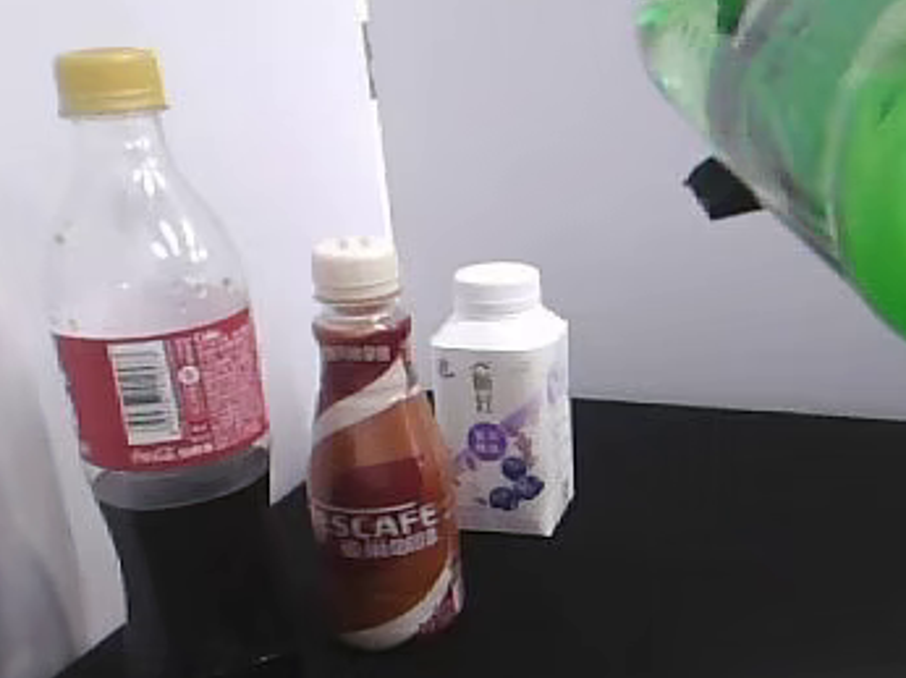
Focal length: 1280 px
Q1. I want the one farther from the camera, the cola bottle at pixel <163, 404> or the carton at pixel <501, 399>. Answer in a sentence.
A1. Checking the cola bottle at pixel <163, 404> against the carton at pixel <501, 399>, the farther from the camera turns out to be the carton.

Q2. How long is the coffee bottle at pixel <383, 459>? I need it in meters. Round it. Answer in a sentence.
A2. Physically, the coffee bottle at pixel <383, 459> is about 0.17 m in length.

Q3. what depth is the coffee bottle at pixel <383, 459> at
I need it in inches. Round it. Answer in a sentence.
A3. The coffee bottle at pixel <383, 459> lies at roughly 20 in from the camera.

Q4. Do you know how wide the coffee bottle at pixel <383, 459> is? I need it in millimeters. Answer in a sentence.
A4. A grasp on the coffee bottle at pixel <383, 459> requires a jaw opening of about 52 mm.

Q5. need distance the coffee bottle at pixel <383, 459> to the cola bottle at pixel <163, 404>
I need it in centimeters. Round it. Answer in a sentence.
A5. The coffee bottle at pixel <383, 459> and the cola bottle at pixel <163, 404> are 11 cm apart.

